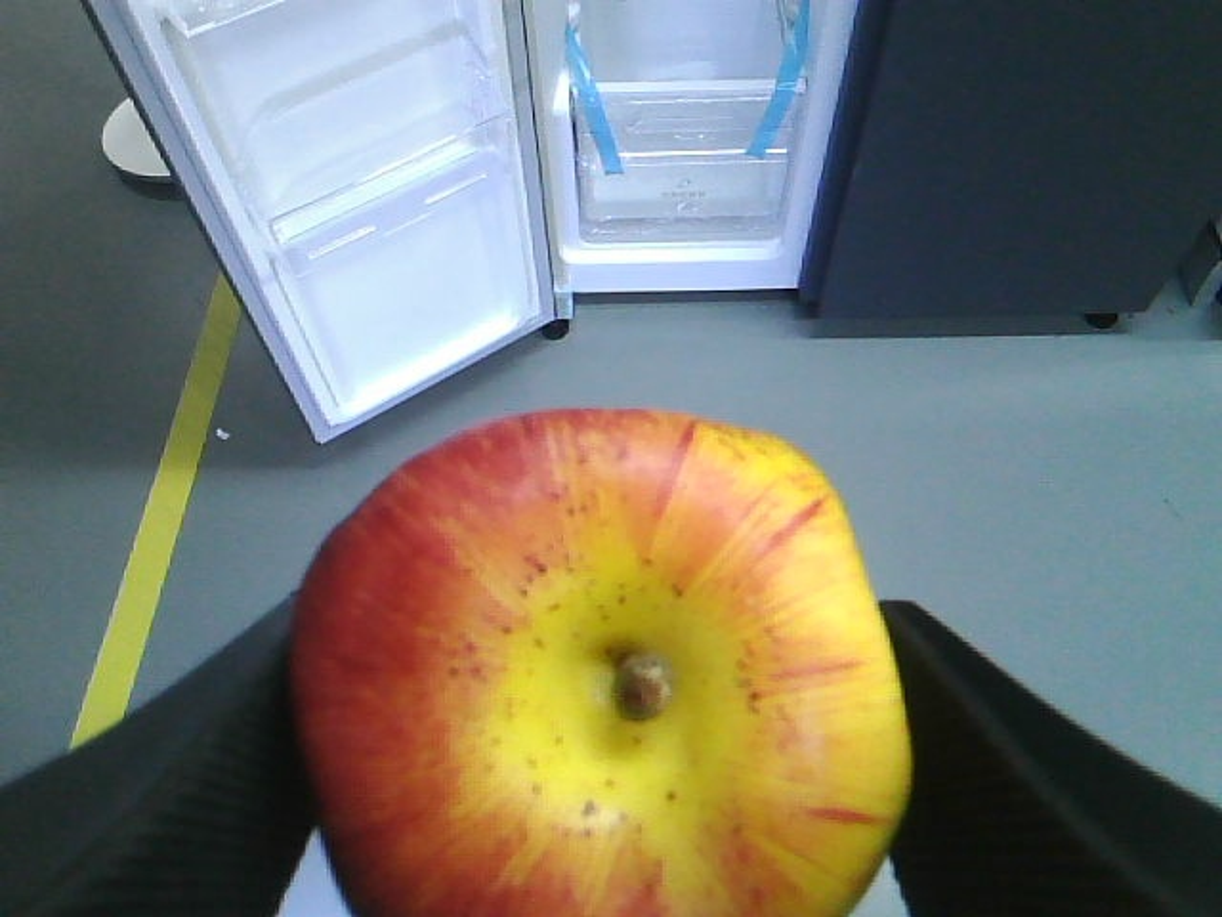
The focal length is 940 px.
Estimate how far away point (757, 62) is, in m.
1.482
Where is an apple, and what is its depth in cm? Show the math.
Position in the image: (596, 682)
Edge pixels: (291, 662), (892, 662)
Size in pixels = 892 - 291 = 601 px
Actual size ≈ 6.3 cm
Depth = focal length × actual size / size in pixels = 940 × 6.3 / 601 = 9.9 cm
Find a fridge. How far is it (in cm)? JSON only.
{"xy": [409, 176], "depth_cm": 99.8}
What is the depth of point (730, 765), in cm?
9.4
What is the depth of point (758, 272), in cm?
139.5
